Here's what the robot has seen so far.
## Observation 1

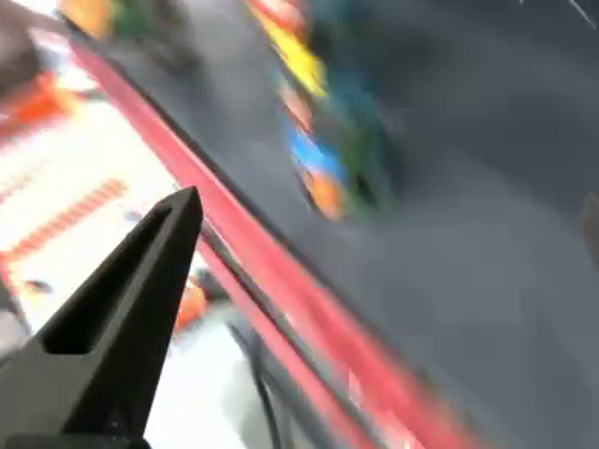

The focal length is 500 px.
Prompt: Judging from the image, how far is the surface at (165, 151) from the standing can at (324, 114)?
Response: 20.7 cm

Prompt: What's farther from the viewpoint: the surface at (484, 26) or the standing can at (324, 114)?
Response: the surface at (484, 26)

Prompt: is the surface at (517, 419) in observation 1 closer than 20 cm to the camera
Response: no

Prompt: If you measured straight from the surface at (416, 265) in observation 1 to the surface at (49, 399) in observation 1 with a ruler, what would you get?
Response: 27.1 cm

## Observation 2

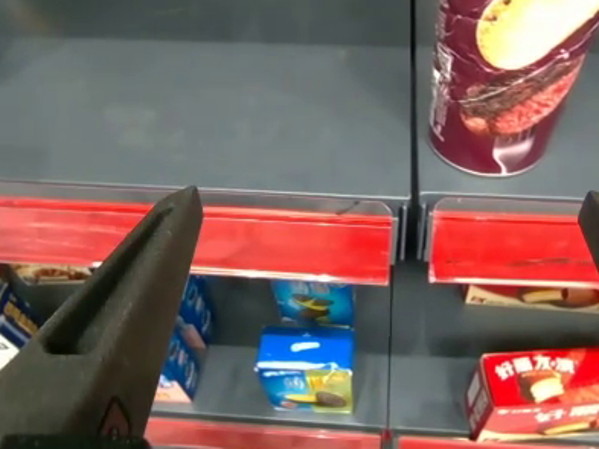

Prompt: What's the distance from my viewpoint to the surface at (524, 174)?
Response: 25.2 cm

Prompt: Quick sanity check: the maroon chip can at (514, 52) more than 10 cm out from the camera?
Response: yes

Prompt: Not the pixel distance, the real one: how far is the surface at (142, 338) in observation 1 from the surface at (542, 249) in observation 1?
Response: 28.2 cm

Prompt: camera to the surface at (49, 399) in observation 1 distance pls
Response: 7.4 cm

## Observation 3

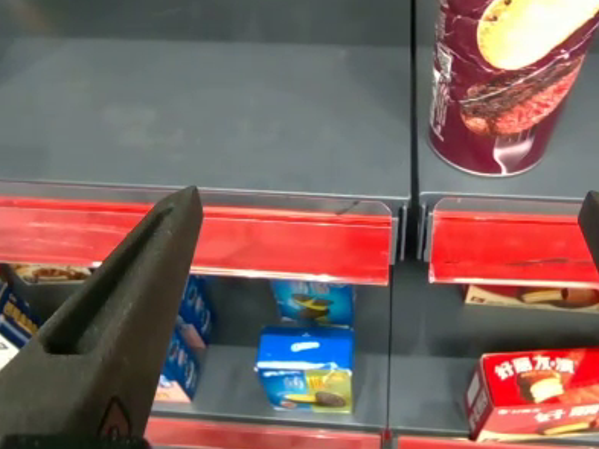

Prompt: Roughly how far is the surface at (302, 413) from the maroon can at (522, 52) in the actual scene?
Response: 46.7 cm

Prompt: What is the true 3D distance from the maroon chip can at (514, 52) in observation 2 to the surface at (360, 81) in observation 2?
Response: 13.1 cm

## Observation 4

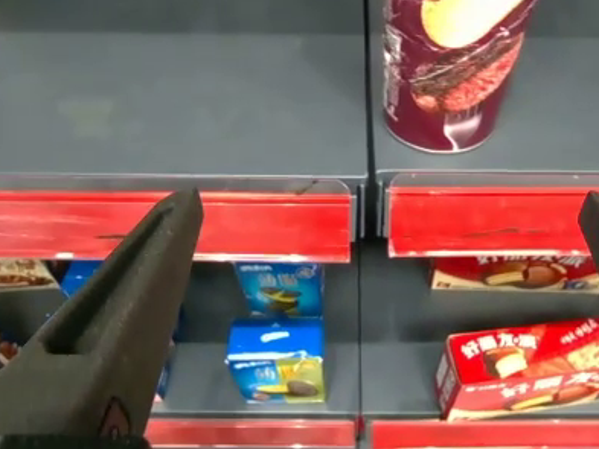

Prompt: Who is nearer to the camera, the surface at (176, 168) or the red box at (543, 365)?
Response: the surface at (176, 168)

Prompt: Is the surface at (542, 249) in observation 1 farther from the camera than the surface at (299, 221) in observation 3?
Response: yes

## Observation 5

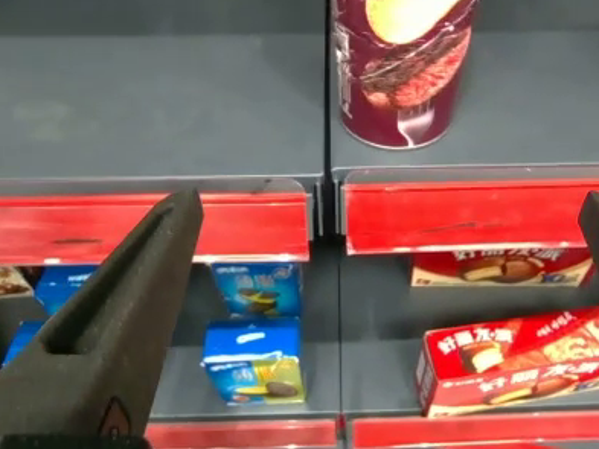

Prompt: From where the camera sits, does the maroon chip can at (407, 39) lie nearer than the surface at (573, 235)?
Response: yes

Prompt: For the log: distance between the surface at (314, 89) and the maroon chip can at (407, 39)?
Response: 10.2 cm

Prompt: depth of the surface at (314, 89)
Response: 31.5 cm

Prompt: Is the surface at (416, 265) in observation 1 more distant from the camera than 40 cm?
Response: no

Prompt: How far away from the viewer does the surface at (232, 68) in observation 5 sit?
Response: 33.5 cm

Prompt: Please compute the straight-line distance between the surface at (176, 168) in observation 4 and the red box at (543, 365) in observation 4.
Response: 40.0 cm

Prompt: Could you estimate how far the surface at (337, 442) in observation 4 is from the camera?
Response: 57.4 cm

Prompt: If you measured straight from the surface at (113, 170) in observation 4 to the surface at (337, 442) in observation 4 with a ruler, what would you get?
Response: 42.8 cm

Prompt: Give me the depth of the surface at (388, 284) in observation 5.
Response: 65.4 cm

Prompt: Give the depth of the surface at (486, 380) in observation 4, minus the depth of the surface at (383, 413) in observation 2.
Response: -8.7 cm

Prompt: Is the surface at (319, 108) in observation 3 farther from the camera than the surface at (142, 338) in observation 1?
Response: yes

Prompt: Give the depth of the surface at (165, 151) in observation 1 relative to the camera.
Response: 46.7 cm

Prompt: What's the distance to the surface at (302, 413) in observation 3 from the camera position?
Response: 55.9 cm

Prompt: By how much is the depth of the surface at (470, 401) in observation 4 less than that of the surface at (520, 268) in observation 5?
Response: 10.5 cm

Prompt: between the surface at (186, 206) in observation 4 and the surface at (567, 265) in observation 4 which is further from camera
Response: the surface at (567, 265) in observation 4

